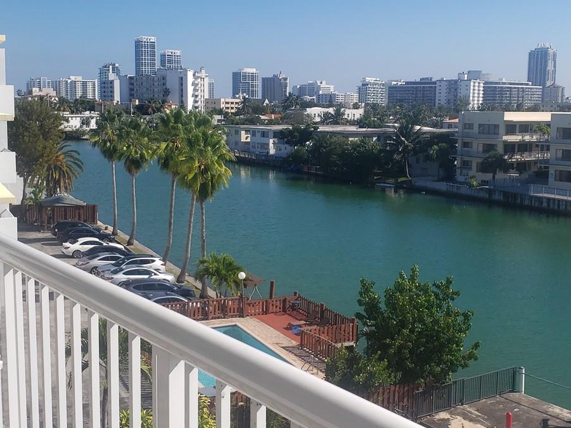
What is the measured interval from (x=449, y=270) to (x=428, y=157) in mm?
27618

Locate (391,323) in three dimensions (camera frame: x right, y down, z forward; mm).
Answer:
(2261, 2332, 16434)

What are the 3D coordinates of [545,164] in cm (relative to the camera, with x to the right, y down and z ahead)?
(1682, -322, 4961)

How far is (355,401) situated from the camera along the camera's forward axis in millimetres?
774

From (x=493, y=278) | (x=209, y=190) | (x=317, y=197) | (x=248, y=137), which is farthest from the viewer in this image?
(x=248, y=137)

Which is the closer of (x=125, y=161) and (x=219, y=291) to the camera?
(x=219, y=291)

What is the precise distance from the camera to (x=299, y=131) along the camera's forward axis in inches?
2661

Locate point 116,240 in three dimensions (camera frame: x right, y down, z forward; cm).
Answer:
(-696, 107, 3186)

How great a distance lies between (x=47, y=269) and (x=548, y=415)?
15.8m

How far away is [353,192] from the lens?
5275 cm

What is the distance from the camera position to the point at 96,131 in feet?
144

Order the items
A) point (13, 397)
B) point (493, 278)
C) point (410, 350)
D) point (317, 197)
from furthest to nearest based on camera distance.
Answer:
point (317, 197) → point (493, 278) → point (410, 350) → point (13, 397)

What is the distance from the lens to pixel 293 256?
3141 cm

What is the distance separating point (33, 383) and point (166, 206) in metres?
44.0

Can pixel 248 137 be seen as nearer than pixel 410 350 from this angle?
No

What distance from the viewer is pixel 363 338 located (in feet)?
68.4

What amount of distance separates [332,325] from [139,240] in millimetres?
17221

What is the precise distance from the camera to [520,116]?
50.5 metres

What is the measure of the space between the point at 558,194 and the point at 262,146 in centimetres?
3215

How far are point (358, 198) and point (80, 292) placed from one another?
4876 cm

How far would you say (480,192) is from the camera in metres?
49.3

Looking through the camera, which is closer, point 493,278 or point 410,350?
point 410,350

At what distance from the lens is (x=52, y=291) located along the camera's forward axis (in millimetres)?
1817
